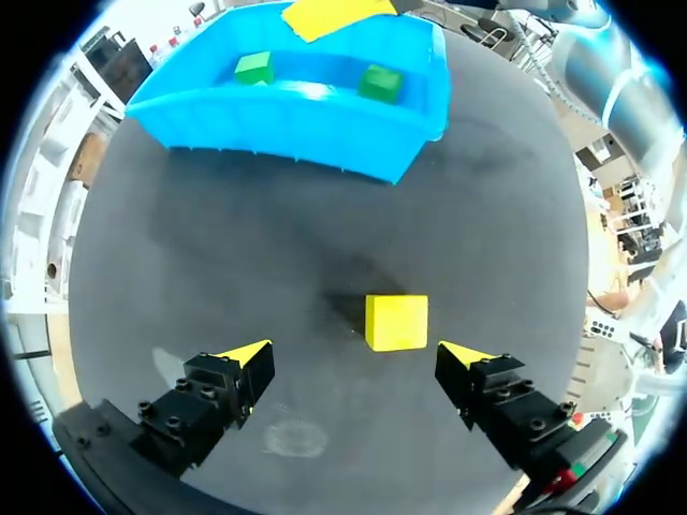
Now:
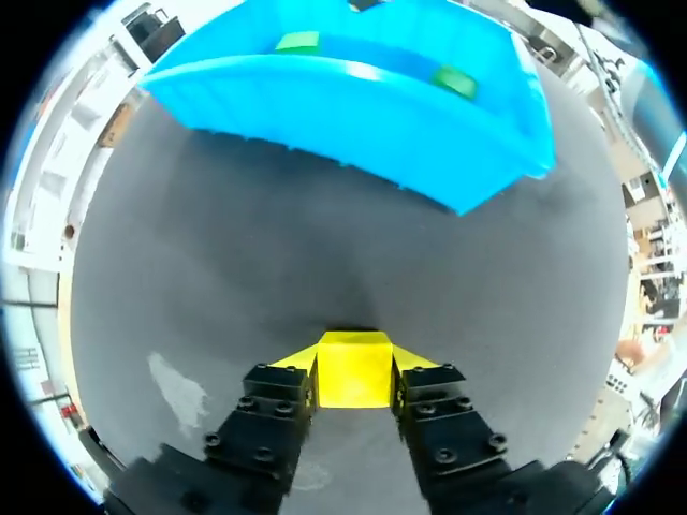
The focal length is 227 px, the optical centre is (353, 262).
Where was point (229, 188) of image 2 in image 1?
[209, 192]
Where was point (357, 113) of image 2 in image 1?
[300, 121]
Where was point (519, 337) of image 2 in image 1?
[469, 279]
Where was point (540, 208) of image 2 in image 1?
[473, 170]
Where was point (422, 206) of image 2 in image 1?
[363, 183]
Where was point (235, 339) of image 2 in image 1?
[228, 312]
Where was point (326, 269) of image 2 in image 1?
[294, 242]
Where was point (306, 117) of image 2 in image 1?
[264, 129]
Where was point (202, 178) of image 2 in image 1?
[185, 188]
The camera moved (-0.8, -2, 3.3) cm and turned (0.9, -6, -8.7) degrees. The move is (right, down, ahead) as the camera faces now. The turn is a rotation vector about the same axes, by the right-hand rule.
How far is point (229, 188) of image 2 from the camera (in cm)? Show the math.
In image 1: (209, 192)
Lens distortion: too large to triangulate
Depth by eye ≈ 12.4 cm
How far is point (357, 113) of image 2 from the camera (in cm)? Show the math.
In image 1: (300, 121)
Lens distortion: too large to triangulate
Depth by eye ≈ 7.5 cm
